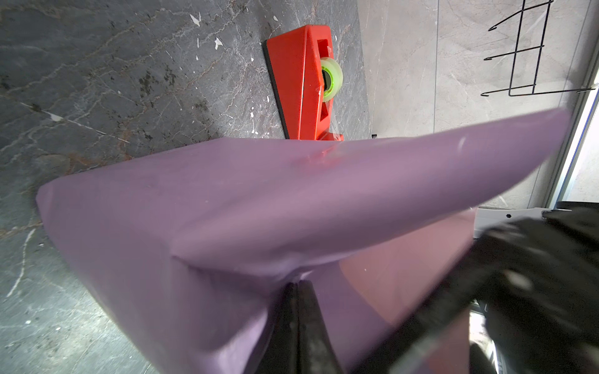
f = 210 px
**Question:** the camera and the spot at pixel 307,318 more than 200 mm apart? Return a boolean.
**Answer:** false

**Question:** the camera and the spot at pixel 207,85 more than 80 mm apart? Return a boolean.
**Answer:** true

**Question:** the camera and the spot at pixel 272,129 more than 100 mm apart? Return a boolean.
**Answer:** true

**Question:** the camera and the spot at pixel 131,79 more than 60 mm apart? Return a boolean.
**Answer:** true

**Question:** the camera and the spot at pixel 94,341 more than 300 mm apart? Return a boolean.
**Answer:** false

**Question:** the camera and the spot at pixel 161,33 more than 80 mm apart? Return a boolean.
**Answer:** true

